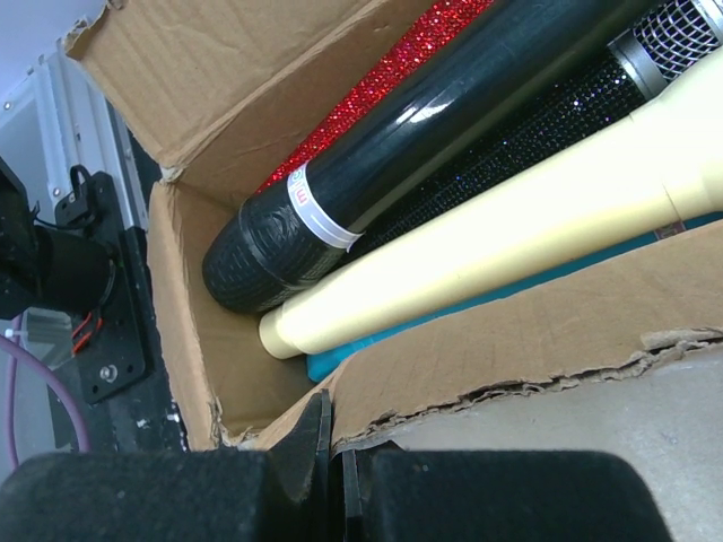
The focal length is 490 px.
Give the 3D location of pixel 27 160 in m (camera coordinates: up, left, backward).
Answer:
(0.115, 0.350, -0.498)

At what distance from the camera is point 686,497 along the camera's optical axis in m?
0.226

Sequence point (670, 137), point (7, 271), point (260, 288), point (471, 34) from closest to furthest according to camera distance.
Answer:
point (670, 137) < point (471, 34) < point (260, 288) < point (7, 271)

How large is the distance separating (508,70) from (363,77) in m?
0.075

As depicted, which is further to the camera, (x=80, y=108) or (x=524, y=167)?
(x=80, y=108)

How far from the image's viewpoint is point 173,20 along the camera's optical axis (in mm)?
201

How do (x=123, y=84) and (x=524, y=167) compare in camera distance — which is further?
(x=123, y=84)

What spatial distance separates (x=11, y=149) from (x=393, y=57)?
0.506 m

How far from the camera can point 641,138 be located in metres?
0.140

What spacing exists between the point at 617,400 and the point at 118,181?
421 mm

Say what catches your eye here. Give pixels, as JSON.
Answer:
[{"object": "blue microphone", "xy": [325, 363]}]

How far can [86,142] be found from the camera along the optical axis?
1.520ft

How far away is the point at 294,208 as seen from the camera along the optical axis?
185mm

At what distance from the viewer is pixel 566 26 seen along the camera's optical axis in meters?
0.147

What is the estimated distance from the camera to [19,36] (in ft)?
1.624

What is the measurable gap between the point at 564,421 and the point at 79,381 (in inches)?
14.40

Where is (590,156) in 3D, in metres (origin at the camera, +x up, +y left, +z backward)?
(0.034, -0.068, -0.147)

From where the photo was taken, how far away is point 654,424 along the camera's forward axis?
0.777ft
